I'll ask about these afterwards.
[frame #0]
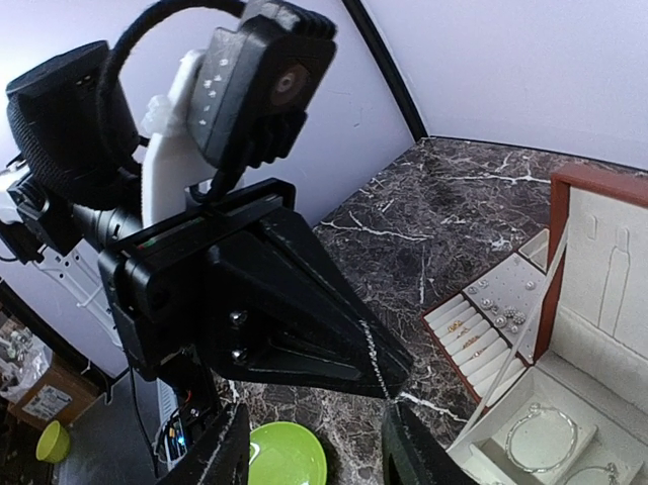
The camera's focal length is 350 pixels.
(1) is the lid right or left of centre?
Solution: right
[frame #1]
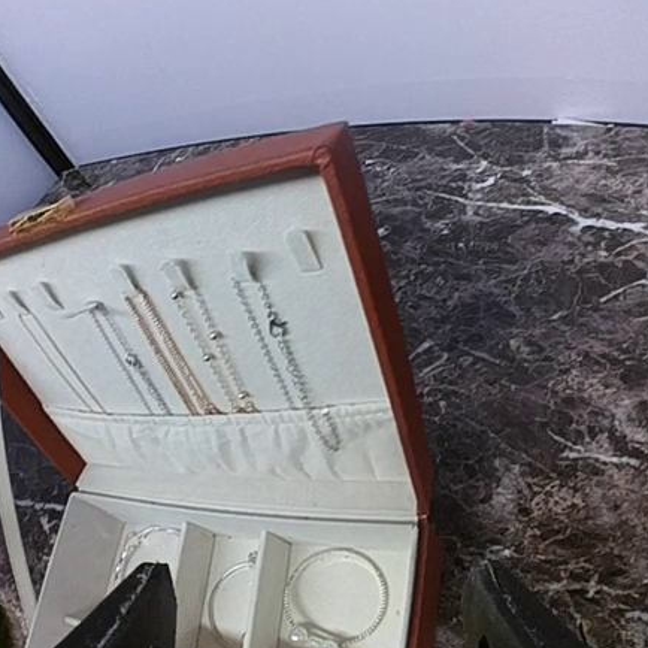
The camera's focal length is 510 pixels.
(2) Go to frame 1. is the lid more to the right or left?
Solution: left
